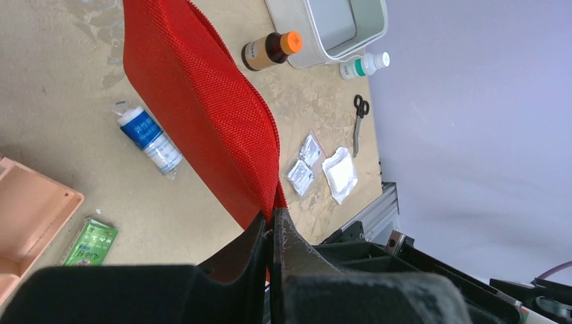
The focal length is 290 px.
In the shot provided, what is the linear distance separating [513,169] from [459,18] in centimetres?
33.8

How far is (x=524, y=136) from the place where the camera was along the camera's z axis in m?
0.581

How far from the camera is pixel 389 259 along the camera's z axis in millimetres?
202

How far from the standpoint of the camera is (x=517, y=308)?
0.144 meters

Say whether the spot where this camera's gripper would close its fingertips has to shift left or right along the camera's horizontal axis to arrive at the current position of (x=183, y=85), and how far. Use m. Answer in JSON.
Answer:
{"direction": "left", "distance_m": 0.045}

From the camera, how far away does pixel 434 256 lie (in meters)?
0.811

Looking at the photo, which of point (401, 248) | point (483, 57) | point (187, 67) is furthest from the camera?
point (483, 57)

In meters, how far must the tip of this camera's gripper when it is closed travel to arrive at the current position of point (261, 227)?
0.033

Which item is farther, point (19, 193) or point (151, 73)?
point (19, 193)

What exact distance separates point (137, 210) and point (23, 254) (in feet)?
0.357

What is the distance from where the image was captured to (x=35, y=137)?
0.287 metres

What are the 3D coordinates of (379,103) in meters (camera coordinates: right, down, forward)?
(0.240, -0.164, 0.779)

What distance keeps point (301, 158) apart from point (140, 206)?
11.46 inches

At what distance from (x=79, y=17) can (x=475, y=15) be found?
2.200ft

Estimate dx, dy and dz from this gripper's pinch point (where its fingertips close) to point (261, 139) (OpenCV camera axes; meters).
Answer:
(-0.007, -0.037, -0.005)

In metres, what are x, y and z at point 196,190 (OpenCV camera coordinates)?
(-0.133, 0.036, 0.411)

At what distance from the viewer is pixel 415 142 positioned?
745mm

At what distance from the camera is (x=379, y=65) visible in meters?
0.586

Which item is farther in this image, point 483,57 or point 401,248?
point 483,57

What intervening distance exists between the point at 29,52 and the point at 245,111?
28.4 centimetres

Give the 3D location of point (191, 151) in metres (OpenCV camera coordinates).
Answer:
(-0.056, -0.008, 0.164)

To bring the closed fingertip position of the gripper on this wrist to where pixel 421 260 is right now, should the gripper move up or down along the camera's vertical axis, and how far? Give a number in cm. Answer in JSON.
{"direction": "down", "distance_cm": 4.4}

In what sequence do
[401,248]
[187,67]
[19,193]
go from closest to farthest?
[187,67]
[401,248]
[19,193]

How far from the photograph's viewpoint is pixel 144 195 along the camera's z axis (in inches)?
14.22

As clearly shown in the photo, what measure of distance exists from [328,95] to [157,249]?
43.2 centimetres

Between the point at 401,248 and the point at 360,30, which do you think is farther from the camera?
the point at 360,30

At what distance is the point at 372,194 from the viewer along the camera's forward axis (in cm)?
75.8
